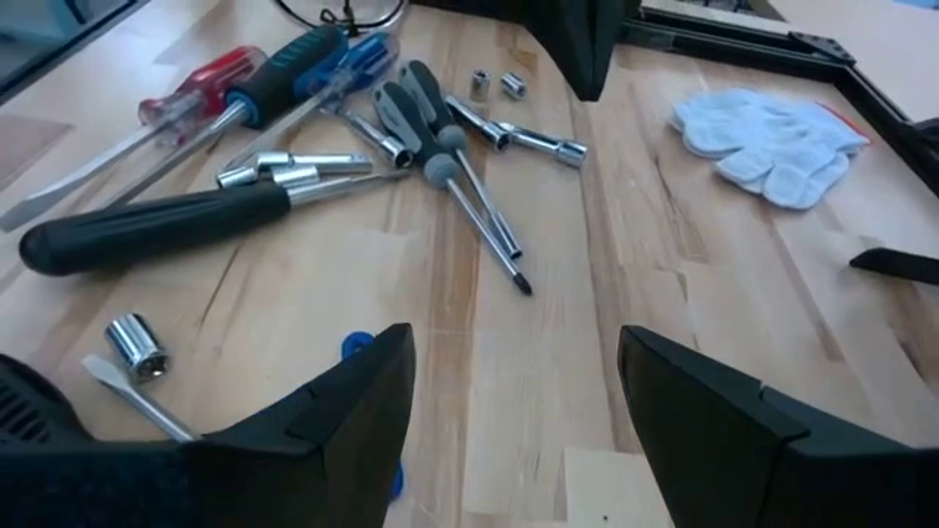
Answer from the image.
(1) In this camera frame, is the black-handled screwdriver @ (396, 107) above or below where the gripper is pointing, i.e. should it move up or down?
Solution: Up.
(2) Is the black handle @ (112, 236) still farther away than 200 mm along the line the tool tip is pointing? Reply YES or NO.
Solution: NO.
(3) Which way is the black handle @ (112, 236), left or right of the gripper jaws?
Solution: Left.
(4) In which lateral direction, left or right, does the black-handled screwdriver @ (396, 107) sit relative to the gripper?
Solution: Left.
